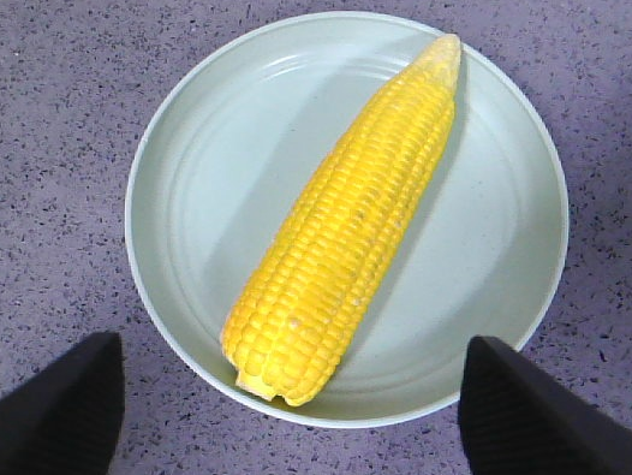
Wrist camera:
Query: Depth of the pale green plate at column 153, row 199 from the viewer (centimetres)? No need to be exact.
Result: about 27 cm
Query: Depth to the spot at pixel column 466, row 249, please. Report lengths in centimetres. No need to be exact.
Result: about 27 cm
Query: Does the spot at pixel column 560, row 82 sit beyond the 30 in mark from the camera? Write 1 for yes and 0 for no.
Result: 0
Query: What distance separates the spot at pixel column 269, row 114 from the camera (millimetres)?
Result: about 296 mm
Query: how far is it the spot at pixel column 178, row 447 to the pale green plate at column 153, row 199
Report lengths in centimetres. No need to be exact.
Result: about 11 cm
